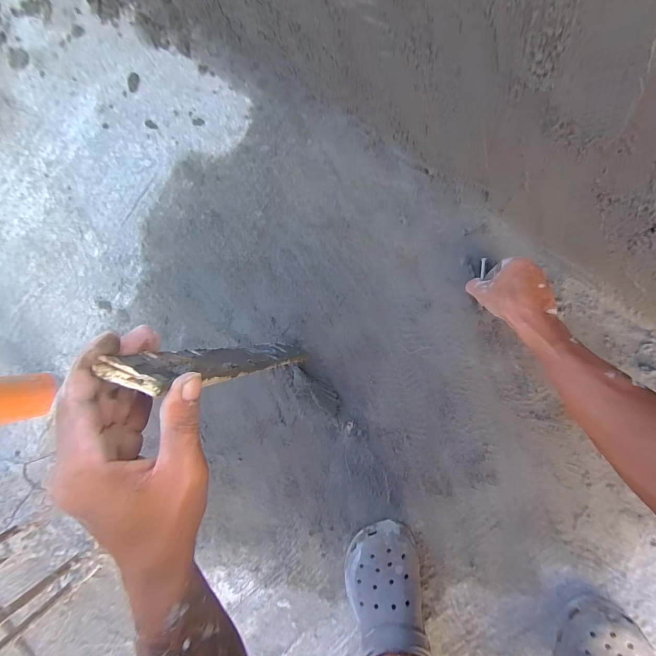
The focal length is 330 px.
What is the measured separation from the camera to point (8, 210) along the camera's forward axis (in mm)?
659

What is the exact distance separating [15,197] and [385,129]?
0.73 meters

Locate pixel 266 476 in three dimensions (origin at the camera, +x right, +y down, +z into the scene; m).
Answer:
(-0.112, 0.268, 0.595)

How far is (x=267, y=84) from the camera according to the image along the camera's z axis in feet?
1.87

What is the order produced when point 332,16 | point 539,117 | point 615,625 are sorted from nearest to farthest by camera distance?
point 539,117, point 332,16, point 615,625

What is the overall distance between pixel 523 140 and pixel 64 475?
463mm

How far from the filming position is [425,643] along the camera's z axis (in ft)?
1.56

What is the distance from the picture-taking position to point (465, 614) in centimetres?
53.5

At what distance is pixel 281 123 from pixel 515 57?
0.40 meters

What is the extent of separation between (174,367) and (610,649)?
2.274 ft

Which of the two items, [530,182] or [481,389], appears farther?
[481,389]

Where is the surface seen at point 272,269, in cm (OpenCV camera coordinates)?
(-9.7, -10.2, 57.9)

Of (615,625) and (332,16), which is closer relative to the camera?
(332,16)

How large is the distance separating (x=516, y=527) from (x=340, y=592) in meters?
0.32

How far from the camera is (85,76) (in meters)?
0.63

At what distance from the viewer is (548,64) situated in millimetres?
254

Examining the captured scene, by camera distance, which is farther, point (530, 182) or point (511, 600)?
point (511, 600)

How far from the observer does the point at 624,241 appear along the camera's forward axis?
0.37 metres

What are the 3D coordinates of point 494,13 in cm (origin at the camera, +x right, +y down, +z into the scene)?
(12.6, -23.7, 24.8)

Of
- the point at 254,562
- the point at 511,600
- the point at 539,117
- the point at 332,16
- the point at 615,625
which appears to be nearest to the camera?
the point at 539,117

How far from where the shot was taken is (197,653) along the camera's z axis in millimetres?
241

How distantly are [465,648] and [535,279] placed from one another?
592 mm

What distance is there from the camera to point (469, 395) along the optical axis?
1.722 feet
